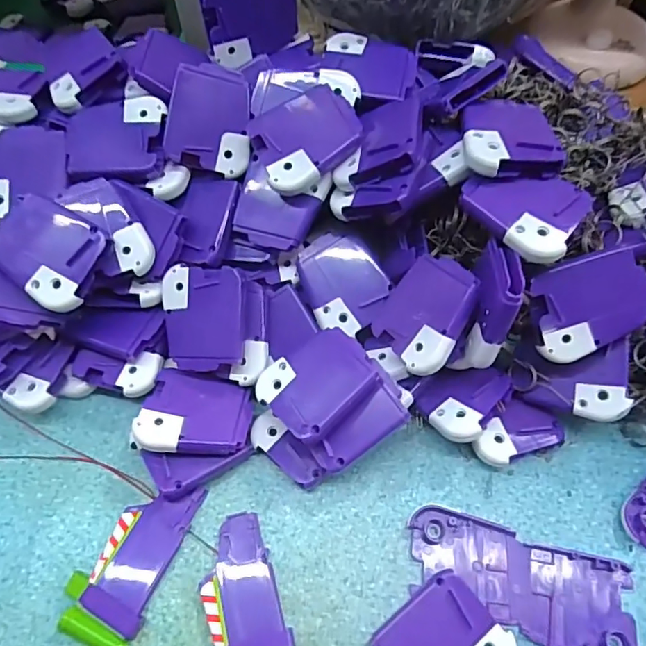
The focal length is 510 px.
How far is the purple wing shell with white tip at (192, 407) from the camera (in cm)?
29.7
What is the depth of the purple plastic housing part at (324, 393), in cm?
29.3
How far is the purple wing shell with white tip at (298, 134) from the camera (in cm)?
29.9
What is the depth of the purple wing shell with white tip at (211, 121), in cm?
31.1
